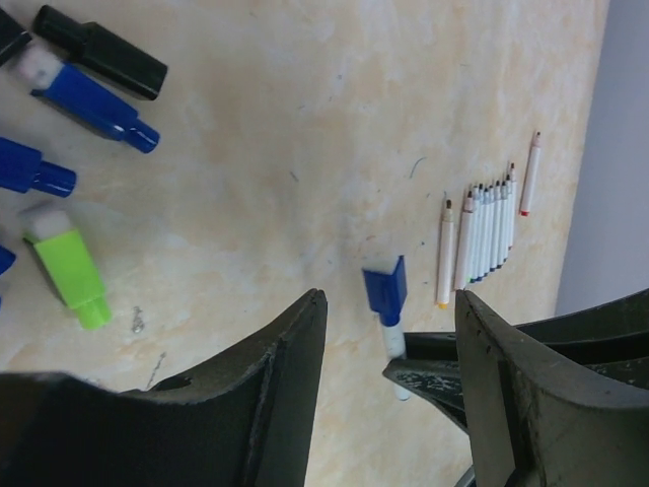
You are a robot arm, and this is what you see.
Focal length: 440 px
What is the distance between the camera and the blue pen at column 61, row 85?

120mm

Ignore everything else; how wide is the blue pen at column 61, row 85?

12mm

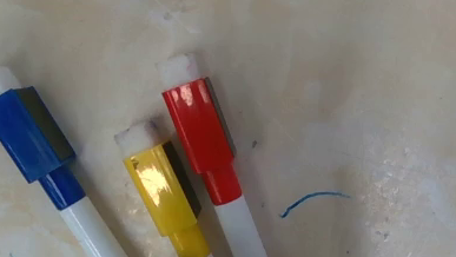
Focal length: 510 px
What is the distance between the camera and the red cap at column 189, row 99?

131mm

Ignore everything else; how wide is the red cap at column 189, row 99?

12mm

